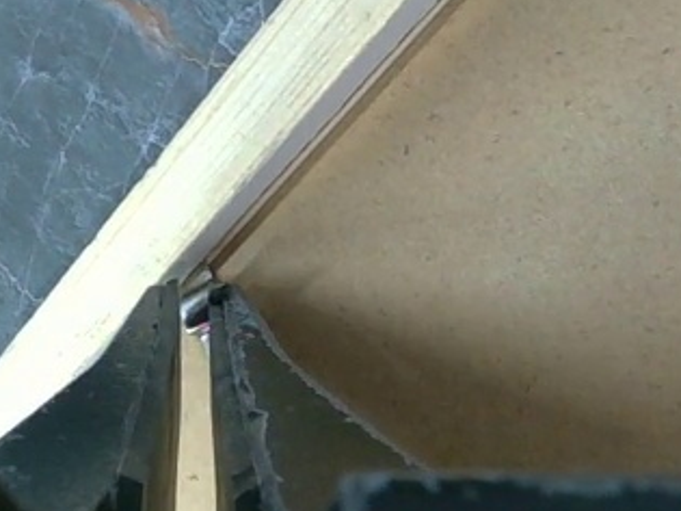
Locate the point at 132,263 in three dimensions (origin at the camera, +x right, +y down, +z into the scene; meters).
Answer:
(-0.035, 0.001, 0.153)

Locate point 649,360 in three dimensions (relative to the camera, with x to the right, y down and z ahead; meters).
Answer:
(0.037, 0.012, 0.121)

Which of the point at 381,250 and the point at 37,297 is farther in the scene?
the point at 37,297

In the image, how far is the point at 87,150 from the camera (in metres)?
0.185

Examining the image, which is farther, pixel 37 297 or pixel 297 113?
pixel 37 297

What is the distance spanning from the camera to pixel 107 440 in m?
0.083

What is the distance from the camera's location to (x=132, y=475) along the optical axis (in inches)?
2.93

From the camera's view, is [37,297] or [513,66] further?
[37,297]

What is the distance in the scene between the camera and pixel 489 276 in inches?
5.14

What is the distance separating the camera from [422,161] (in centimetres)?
13.4

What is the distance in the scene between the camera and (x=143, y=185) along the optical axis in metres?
0.151

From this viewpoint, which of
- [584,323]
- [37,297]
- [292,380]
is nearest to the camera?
[292,380]

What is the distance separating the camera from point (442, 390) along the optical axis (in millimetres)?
135

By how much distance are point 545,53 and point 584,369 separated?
0.041 metres

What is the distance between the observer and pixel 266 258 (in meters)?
0.150

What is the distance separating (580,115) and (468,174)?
0.017 m

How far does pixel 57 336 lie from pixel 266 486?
0.101 meters

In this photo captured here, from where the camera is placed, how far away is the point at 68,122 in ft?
0.614

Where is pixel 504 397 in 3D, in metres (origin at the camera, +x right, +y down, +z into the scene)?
(0.021, 0.019, 0.131)

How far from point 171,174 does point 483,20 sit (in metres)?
0.053

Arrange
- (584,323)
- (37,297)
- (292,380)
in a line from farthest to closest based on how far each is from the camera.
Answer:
(37,297) > (584,323) > (292,380)

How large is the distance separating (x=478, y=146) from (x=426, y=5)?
0.020 metres

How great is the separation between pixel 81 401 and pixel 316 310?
5.8cm
